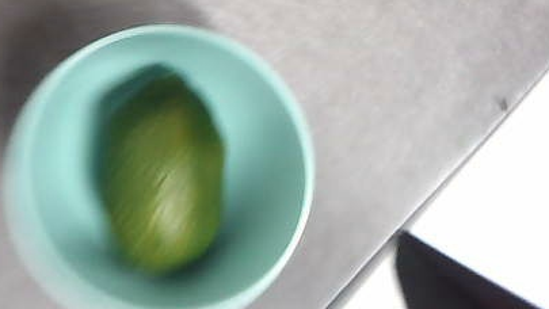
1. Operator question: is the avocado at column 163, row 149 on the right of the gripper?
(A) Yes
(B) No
(B)
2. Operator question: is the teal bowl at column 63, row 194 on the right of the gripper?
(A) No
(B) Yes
(A)
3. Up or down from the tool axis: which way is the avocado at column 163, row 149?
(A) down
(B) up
(A)
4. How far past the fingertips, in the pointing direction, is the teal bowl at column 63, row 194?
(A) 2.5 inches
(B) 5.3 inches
(B)
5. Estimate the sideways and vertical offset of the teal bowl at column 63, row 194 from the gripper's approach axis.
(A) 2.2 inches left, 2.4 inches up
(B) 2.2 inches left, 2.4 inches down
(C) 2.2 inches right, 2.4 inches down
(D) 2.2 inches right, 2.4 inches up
(B)
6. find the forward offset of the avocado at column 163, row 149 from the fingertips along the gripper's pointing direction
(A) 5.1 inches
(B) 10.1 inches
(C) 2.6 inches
(A)
